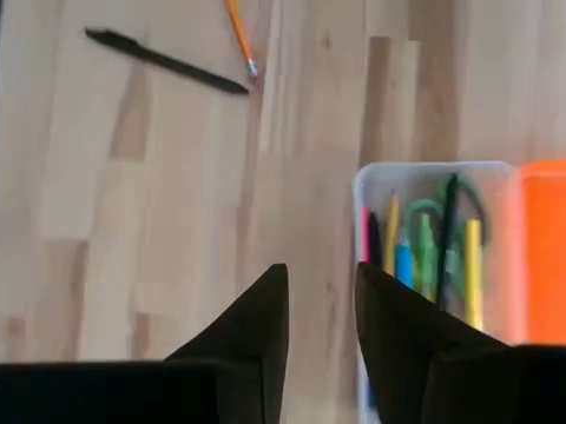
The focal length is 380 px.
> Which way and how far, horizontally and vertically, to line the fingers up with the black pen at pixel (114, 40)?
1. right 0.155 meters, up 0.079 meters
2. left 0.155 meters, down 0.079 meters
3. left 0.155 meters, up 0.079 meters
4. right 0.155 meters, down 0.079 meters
3
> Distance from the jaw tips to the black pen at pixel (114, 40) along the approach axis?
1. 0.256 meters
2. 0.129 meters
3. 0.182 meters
1
